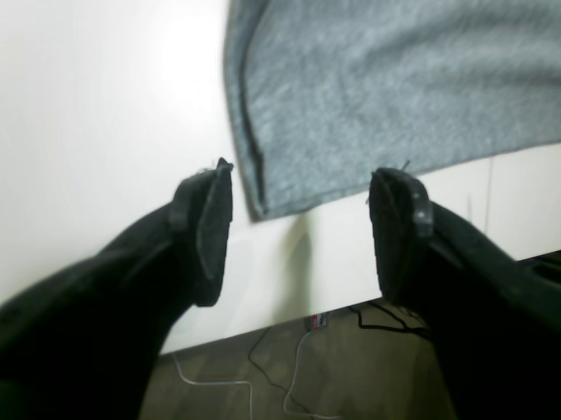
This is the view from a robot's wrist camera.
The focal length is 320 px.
farther from camera: the surface at <375, 153> than the surface at <38, 220>? True or false?
Answer: true
Is the surface at <287, 26> out past 30 centimetres from the camera? True or false?
Answer: false
is the surface at <532, 134> closer than 9 centimetres to the camera
True or false?
Answer: false
What distance is the surface at <30, 236> from the camera at (centimetres)?
Answer: about 12 centimetres
Tell me the distance from the camera to the surface at <519, 161>. In centimetres, please.
Answer: about 21 centimetres
Please report the distance between the lens and the surface at <478, 161>. In centimetres, please.
Answer: about 20 centimetres
